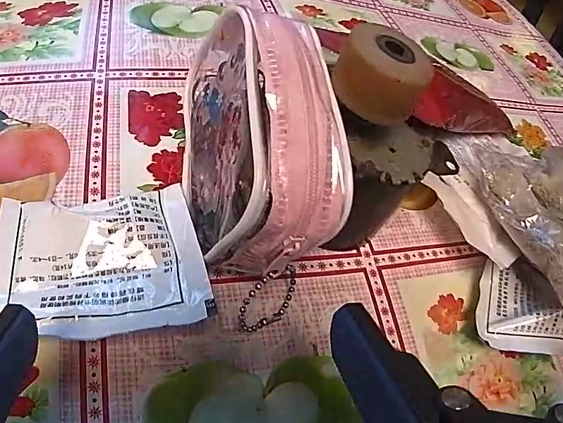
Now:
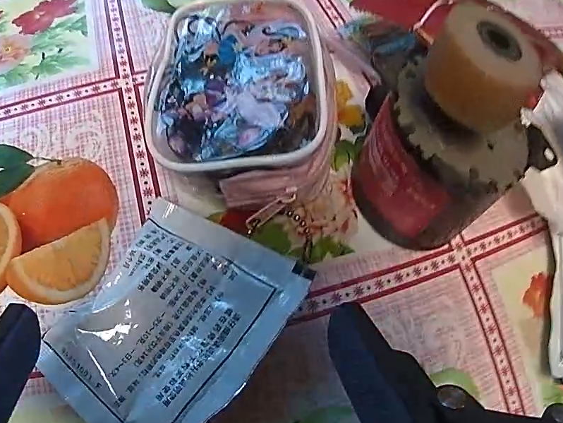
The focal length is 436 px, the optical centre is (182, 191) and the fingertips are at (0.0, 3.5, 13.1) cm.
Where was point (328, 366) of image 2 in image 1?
[223, 328]
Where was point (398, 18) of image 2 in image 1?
[334, 46]
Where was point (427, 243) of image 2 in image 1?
[335, 244]
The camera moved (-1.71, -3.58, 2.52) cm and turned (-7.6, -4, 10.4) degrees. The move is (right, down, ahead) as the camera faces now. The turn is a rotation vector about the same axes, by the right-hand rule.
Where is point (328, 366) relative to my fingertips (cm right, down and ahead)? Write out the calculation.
Same point in image 1: (223, 328)
Lens distortion: too large to triangulate
Estimated depth ≈ 13.7 cm
Right of the camera ≈ 5.1 cm
Down from the camera ≈ 6.1 cm
Offset = (right, down, depth) - fingertips = (5.1, 6.1, 13.7) - (0.0, 3.5, 13.1) = (5.1, 2.6, 0.6) cm
Between the fingers? no
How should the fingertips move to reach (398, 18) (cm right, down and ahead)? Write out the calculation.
Same point in image 1: (334, 46)
Lens distortion: too large to triangulate
Estimated depth ≈ 14.5 cm
Right of the camera ≈ 8.4 cm
Down from the camera ≈ -6.8 cm
Offset = (right, down, depth) - fingertips = (8.4, -6.8, 14.5) - (0.0, 3.5, 13.1) = (8.4, -10.3, 1.4) cm
Between the fingers? no
